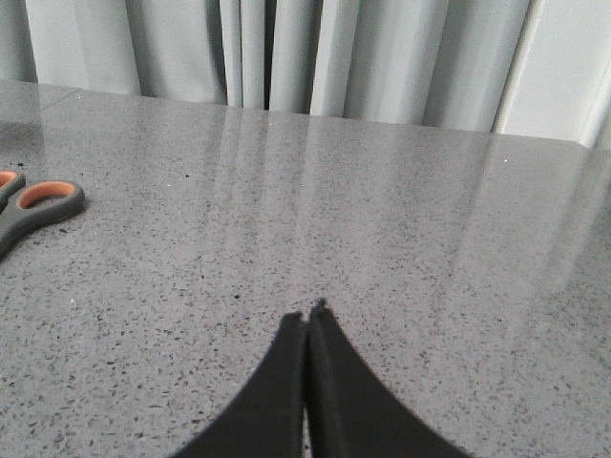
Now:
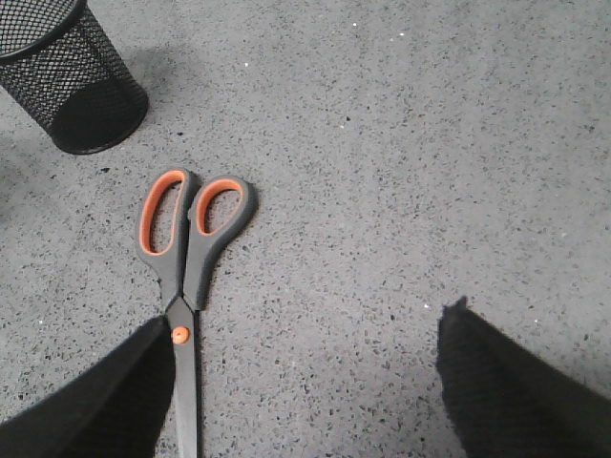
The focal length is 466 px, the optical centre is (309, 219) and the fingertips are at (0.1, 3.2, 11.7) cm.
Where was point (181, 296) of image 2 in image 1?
out of view
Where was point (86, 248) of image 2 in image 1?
out of view
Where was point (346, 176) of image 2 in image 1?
[178, 202]
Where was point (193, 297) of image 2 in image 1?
out of view
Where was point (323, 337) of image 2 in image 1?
[128, 285]
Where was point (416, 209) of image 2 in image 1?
[236, 222]
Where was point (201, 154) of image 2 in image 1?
[38, 177]
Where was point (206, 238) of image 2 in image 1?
[23, 211]
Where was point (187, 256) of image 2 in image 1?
out of view
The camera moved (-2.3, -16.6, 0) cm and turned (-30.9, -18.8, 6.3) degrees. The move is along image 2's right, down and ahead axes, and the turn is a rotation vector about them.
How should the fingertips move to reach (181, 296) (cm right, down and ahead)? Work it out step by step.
Match in image 1: out of view, so can't triangulate
Depth by eye ≈ 28.1 cm
Right of the camera = (x - centre x) · depth / focal length = (181 - 309) · 28.1 / 466 = -7.7 cm
Down from the camera = (y - centre y) · depth / focal length = (296 - 219) · 28.1 / 466 = 4.6 cm
From the fingertips = (right, down, depth) - fingertips = (-7.7, 4.6, 28.1) - (0.1, 3.2, 11.7) = (-7.8, 1.4, 16.4) cm
Is that point where the fingertips would close? no
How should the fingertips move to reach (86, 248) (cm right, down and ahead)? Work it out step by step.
Match in image 1: out of view, so can't triangulate
Depth by eye ≈ 32.1 cm
Right of the camera ≈ -15.2 cm
Down from the camera ≈ 2.0 cm
From the fingertips = (right, down, depth) - fingertips = (-15.2, 2.0, 32.1) - (0.1, 3.2, 11.7) = (-15.3, -1.2, 20.4) cm
Is that point where the fingertips would close? no
